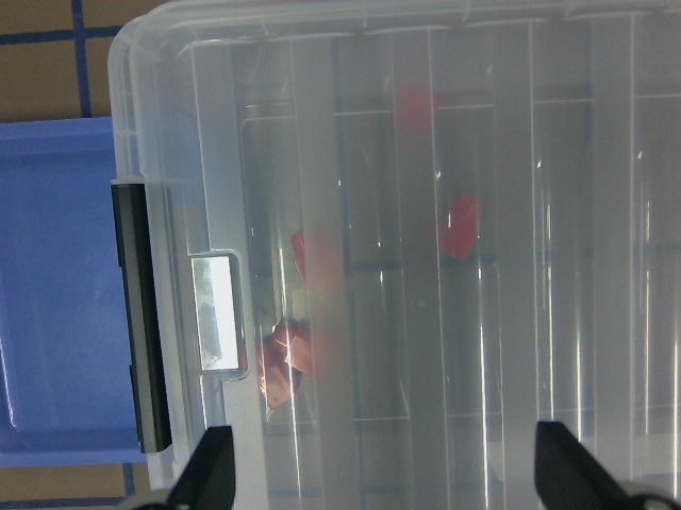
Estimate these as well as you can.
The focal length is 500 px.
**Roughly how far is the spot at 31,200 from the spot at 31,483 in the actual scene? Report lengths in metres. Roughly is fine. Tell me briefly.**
About 0.31 m.

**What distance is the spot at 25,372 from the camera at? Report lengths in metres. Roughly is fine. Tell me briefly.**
Its depth is about 0.52 m.

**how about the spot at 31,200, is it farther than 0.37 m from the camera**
Yes

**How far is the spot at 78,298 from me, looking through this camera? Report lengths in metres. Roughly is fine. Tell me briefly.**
0.51 m or so.

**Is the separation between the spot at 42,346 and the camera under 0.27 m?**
No

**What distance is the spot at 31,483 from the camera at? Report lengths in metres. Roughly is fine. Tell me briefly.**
Somewhere near 0.54 m.

